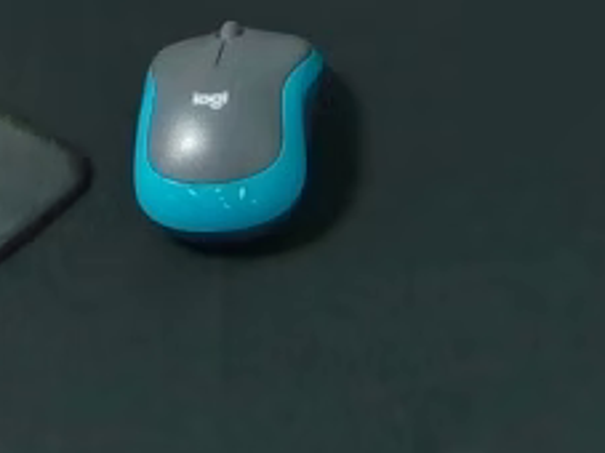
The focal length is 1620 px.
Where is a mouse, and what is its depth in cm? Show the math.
Location: (227, 97)
Edge pixels: (138, 118), (307, 143)
Span in the image = √((307 - 138)² + (143 - 118)²) = 171 px
Real span ≈ 5.5 cm
Distance from the camera = focal length × real span / span in the image = 1620 × 5.5 / 171 = 52.1 cm
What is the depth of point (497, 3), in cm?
58.4
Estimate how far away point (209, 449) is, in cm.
45.4
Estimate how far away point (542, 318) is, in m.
0.477
